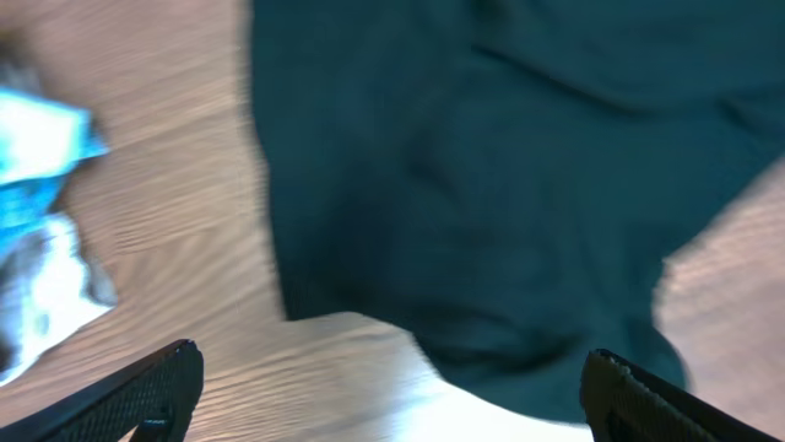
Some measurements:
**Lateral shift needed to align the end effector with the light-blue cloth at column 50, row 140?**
left: 250 millimetres

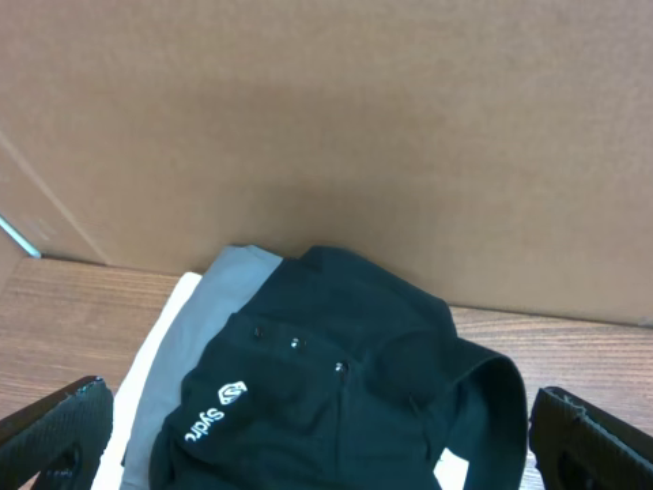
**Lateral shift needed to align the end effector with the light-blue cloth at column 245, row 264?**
left: 79 millimetres

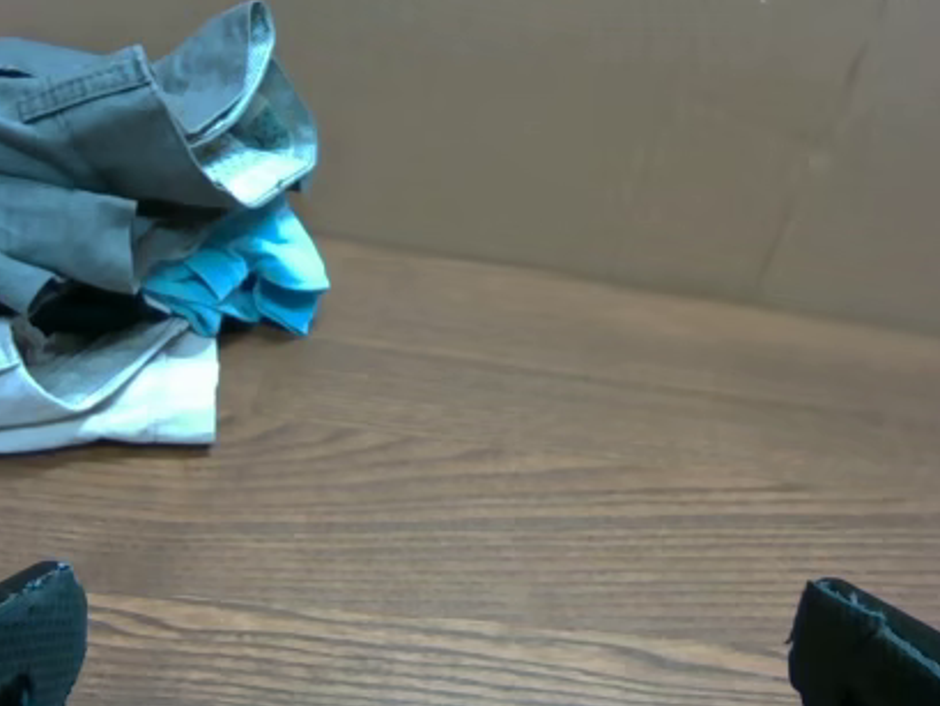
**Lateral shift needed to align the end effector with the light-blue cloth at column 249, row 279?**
left: 115 millimetres

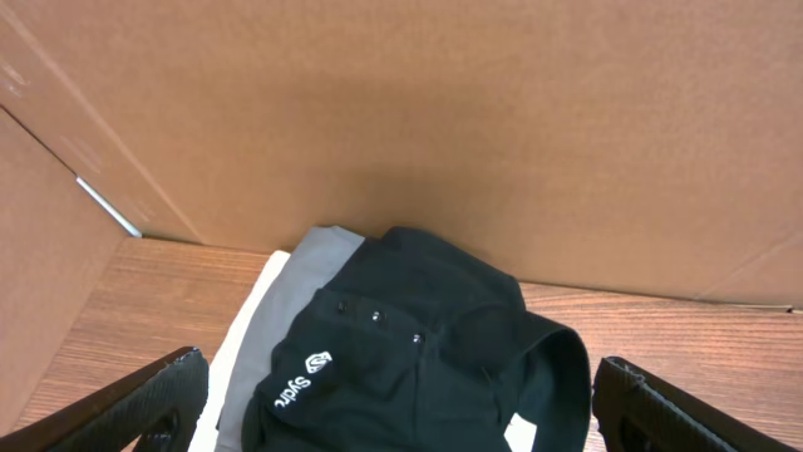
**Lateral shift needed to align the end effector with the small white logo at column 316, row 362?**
left: 70 millimetres

